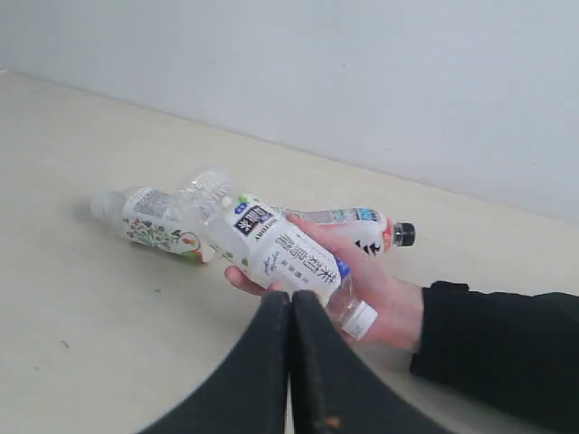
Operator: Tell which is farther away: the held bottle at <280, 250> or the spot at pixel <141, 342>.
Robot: the spot at pixel <141, 342>
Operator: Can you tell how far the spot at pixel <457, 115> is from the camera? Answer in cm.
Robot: 65.1 cm
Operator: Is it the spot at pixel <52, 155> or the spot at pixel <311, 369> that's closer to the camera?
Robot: the spot at pixel <311, 369>
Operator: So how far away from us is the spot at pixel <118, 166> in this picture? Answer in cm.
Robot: 71.5 cm
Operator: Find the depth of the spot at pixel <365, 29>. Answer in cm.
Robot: 63.1 cm
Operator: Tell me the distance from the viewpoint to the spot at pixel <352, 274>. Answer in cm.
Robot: 38.0 cm
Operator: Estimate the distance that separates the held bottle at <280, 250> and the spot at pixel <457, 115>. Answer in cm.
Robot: 44.3 cm
